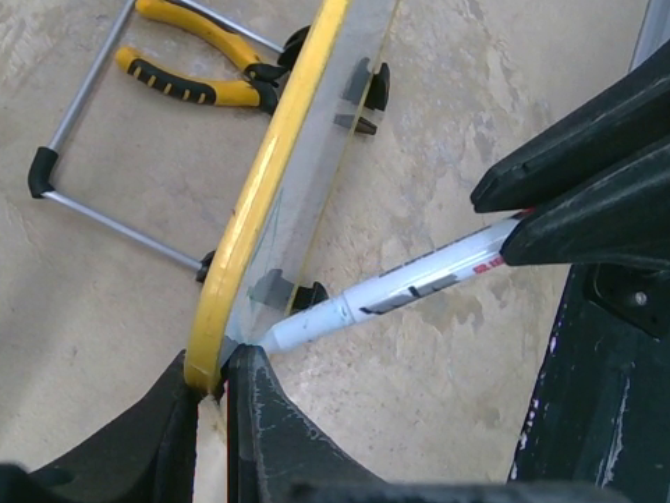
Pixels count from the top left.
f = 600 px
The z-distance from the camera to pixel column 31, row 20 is 31 centimeters.
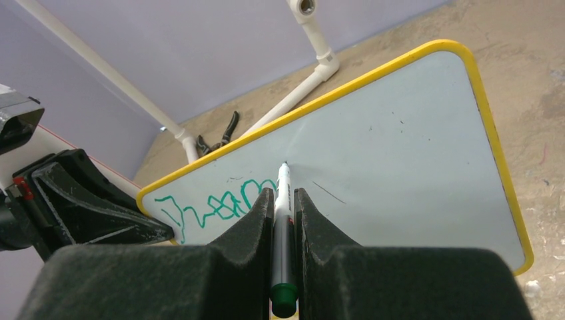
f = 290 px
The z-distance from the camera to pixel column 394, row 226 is 22 centimeters.
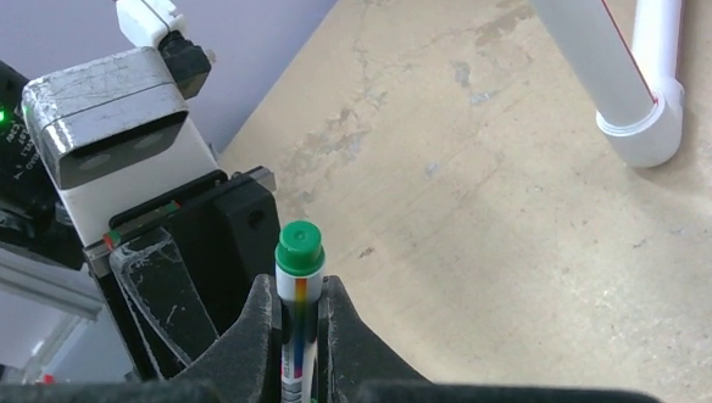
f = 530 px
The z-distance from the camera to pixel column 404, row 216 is 44 centimeters.
